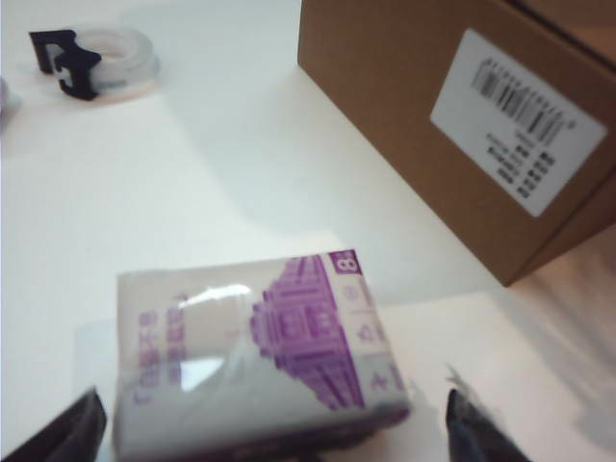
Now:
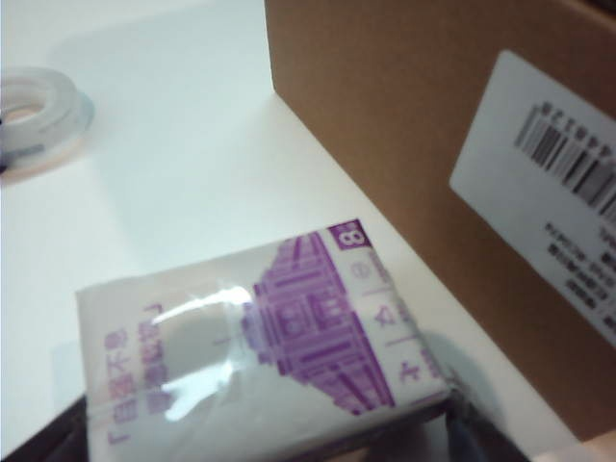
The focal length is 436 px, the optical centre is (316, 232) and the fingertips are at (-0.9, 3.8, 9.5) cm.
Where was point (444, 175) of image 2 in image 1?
[427, 113]
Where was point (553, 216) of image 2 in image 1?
[492, 128]
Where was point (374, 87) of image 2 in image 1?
[383, 56]
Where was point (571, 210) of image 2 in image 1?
[501, 121]
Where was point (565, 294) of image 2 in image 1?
[496, 178]
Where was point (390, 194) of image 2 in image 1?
[388, 134]
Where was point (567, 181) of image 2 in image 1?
[499, 103]
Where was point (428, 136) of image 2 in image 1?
[418, 87]
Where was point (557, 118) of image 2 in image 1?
[494, 67]
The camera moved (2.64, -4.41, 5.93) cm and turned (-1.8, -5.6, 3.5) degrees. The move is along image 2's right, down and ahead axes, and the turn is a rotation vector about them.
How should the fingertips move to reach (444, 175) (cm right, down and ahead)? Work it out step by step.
Same point in image 1: (427, 113)
Lens distortion: small
Corrected for the turn = (427, 113) rotated by (1.8, 5.6, -3.5) degrees = (467, 86)
Shift in y = 86 − 175 = -89 px
Pixels from centre = 86 − 232 = -146 px
Depth = (focal length × move down − pixels from centre × move ahead) ÷ shift = (436 × (-4.41) − (-146) × 5.93) ÷ (-89) = (-1922.76 − (-865.78)) ÷ (-89) = -1056.98 ÷ (-89) = 11.9 cm
Right of the camera = (x − centre x) × depth ÷ focal length = (444 − 316) × 11.9 ÷ 436 = 3.5 cm
Down from the camera = (y − centre y) × depth ÷ focal length = (175 − 232) × 11.9 ÷ 436 = -1.6 cm
Offset = (right, down, depth) − fingertips = (3.5, -1.6, 11.9) − (-0.9, 3.8, 9.5) = (4.4, -5.4, 2.4) cm
Between the fingers? no
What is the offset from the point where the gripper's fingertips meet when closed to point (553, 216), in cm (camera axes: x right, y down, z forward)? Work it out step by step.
Same point in image 1: (492, 128)
Lens distortion: small
Corrected for the turn = (492, 128) rotated by (1.8, 5.6, -3.5) degrees = (538, 96)
Shift in y = 96 − 216 = -120 px
Pixels from centre = 96 − 232 = -136 px
Depth = (focal length × move down − pixels from centre × move ahead) ÷ shift = (436 × (-4.41) − (-136) × 5.93) ÷ (-120) = (-1922.76 − (-806.48)) ÷ (-120) = -1116.28 ÷ (-120) = 9.3 cm
Right of the camera = (x − centre x) × depth ÷ focal length = (553 − 316) × 9.3 ÷ 436 = 5.1 cm
Down from the camera = (y − centre y) × depth ÷ focal length = (216 − 232) × 9.3 ÷ 436 = -0.3 cm
Offset = (right, down, depth) − fingertips = (5.1, -0.3, 9.3) − (-0.9, 3.8, 9.5) = (6.0, -4.1, -0.2) cm
Between the fingers? no
